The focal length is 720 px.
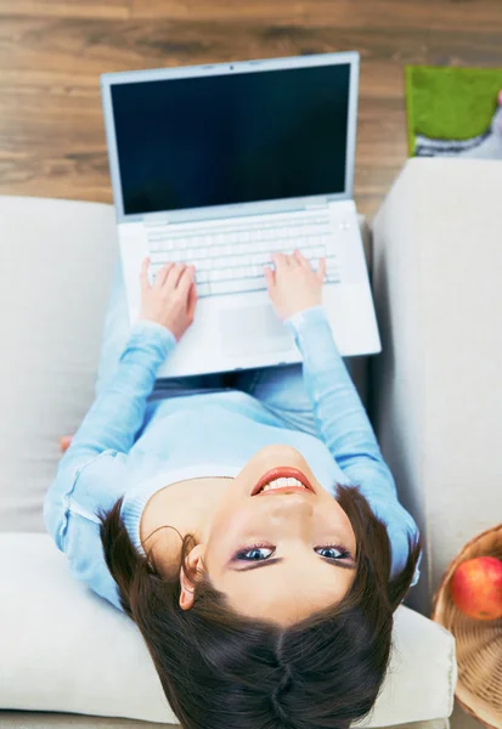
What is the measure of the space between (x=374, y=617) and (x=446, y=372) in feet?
1.38

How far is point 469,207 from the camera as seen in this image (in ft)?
3.69

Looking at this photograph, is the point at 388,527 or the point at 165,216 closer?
the point at 388,527

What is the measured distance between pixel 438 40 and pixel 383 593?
1.60 metres

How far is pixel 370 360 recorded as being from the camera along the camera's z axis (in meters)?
1.36

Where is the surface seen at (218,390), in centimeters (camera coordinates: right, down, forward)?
(-6, 5, 126)

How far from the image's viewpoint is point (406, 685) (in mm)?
906

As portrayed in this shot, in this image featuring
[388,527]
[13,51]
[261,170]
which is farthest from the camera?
[13,51]

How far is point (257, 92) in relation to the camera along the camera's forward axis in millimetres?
1161

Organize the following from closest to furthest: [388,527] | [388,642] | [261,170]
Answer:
[388,642], [388,527], [261,170]

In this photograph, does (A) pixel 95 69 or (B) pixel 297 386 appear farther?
(A) pixel 95 69

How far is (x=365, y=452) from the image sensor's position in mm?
1104

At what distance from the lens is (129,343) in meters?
1.16

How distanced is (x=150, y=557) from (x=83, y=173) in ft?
3.93

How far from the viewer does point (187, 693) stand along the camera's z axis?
81cm

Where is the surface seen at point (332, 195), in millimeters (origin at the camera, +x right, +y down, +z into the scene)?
(143, -297, 1256)

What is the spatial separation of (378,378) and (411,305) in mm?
221

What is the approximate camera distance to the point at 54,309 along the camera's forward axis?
4.24ft

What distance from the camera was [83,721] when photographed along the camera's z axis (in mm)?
922

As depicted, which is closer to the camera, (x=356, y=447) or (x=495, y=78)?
(x=356, y=447)

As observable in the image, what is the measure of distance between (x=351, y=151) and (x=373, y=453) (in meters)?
0.52

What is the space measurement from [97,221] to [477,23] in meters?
1.26

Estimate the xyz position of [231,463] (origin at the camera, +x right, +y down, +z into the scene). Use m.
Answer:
(-0.03, 0.14, 1.03)
